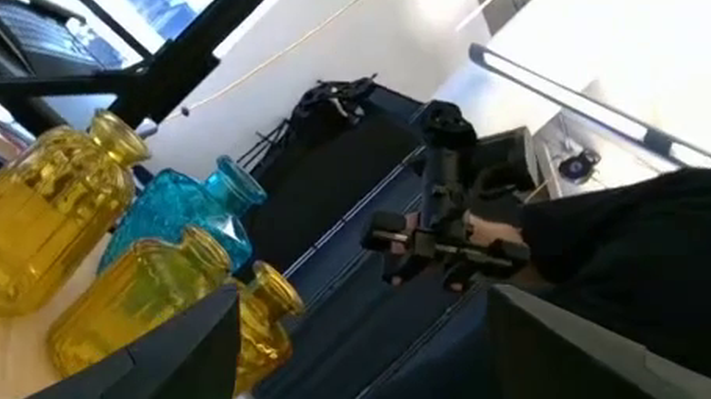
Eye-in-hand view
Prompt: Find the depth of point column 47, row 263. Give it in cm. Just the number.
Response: 23.3

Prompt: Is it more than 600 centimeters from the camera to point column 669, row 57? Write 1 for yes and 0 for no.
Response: 0

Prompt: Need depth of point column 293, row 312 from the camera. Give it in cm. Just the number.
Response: 32.1

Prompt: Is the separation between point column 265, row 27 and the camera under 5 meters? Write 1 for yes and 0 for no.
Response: 1

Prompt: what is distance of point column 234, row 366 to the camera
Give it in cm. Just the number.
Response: 9.4

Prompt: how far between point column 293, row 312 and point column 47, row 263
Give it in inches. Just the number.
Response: 5.8

